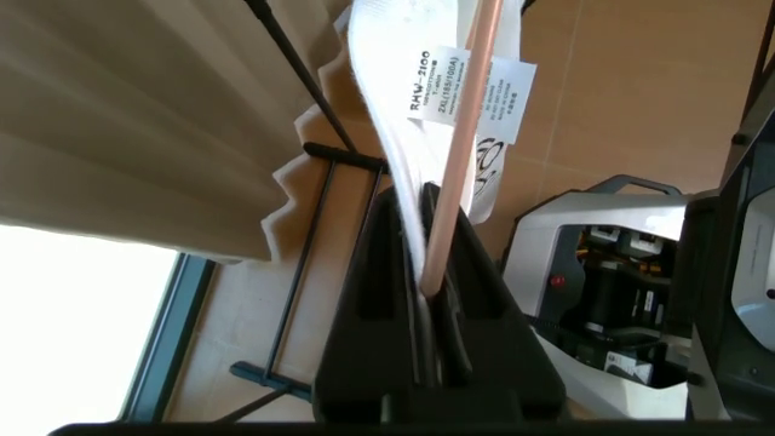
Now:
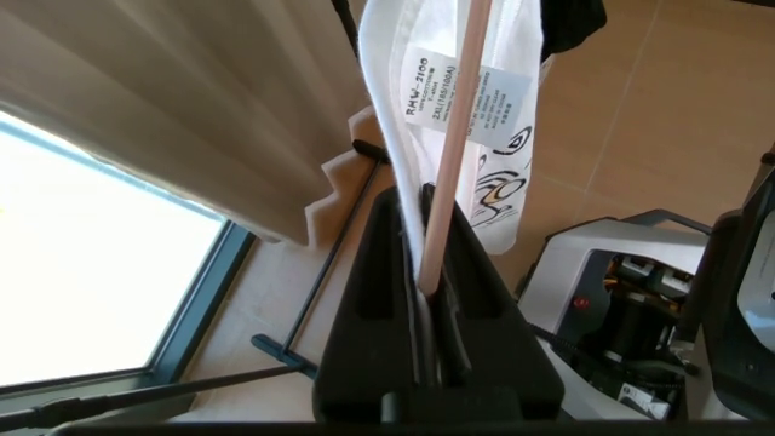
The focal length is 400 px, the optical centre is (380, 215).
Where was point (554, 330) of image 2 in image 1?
[535, 312]
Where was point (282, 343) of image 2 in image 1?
[264, 366]
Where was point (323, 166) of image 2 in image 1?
[275, 175]
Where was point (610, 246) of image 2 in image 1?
[578, 219]
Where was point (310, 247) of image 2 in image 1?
[274, 261]
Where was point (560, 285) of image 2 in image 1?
[535, 265]
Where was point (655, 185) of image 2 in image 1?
[610, 148]
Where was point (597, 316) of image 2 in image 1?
[575, 291]
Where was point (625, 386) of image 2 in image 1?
[609, 355]
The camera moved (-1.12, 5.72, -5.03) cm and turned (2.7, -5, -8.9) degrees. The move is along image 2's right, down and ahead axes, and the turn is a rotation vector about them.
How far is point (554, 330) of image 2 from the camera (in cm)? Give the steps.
Same point in image 1: (535, 312)
Lens distortion: small
With the camera's turn undone = (535, 312) rotated by (-2.7, 5, 8.9) degrees = (560, 363)
Shift in y = 363 − 330 = 33 px
Pixels from centre = 363 − 215 = 148 px
Depth = (focal length × move down − pixels from centre × move ahead) / shift = (400 × 5.72 − 148 × (-5.03)) / 33 = (2288 − (-744.44)) / 33 = 3032.44 / 33 = 91.9 cm
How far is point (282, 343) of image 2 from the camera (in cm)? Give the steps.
Same point in image 1: (264, 366)
Lens distortion: small
With the camera's turn undone = (264, 366) rotated by (-2.7, 5, 8.9) degrees = (276, 367)
Shift in y = 367 − 343 = 24 px
Pixels from centre = 367 − 215 = 152 px
Depth = (focal length × move down − pixels from centre × move ahead) / shift = (400 × 5.72 − 152 × (-5.03)) / 24 = (2288 − (-764.56)) / 24 = 3052.56 / 24 = 127.2 cm
